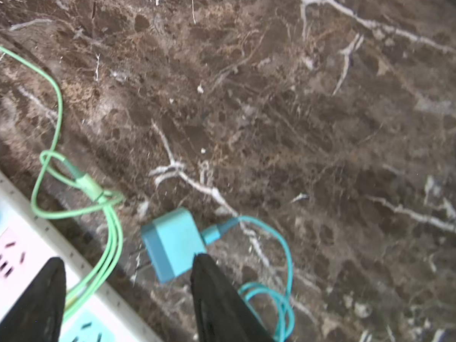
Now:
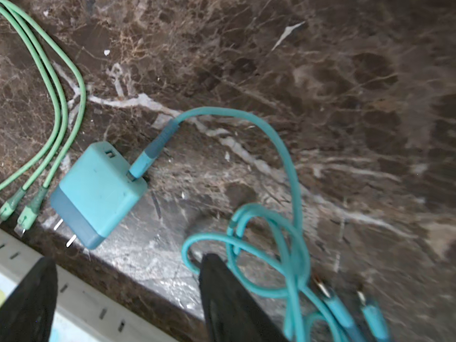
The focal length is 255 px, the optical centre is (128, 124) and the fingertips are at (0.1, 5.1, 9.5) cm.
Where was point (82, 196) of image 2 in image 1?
[171, 244]
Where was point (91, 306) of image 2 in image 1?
[137, 323]
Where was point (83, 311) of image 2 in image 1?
[134, 325]
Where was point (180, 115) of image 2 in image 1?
[239, 216]
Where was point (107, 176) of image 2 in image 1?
[193, 237]
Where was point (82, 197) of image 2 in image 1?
[171, 245]
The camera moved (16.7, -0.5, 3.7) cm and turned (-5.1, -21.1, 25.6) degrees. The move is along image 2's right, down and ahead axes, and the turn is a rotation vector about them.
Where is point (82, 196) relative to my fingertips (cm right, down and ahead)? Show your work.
Match in image 1: (171, 244)
Lens distortion: small
Without the rotation = (171, 244) rotated by (5.1, 21.1, -25.6) degrees = (326, 180)
Shift in x = 326 − 82 = 244 px
Pixels from centre = 326 − 128 = 198 px
Depth = (focal length × move right − pixels from centre × move ahead) / shift = (255 × 16.7 − 198 × 3.7) / 244 = (4258.5 − 732.6) / 244 = 3525.9 / 244 = 14.5 cm
Right of the camera ≈ -2.6 cm
Down from the camera ≈ 3.8 cm
Offset = (right, down, depth) − fingertips = (-2.6, 3.8, 14.5) − (0.1, 5.1, 9.5) = (-2.7, -1.3, 5.0) cm
Between the fingers? no
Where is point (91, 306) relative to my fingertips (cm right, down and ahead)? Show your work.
Match in image 1: (137, 323)
Lens distortion: small
Without the rotation = (137, 323) rotated by (5.1, 21.1, -25.6) degrees = (322, 269)
Shift in x = 322 − 91 = 231 px
Pixels from centre = 322 − 128 = 194 px
Depth = (focal length × move right − pixels from centre × move ahead) / shift = (255 × 16.7 − 194 × 3.7) / 231 = (4258.5 − 717.8) / 231 = 3540.7 / 231 = 15.3 cm
Right of the camera ≈ -2.2 cm
Down from the camera ≈ 10.2 cm
Offset = (right, down, depth) − fingertips = (-2.2, 10.2, 15.3) − (0.1, 5.1, 9.5) = (-2.3, 5.1, 5.8) cm
Between the fingers? no
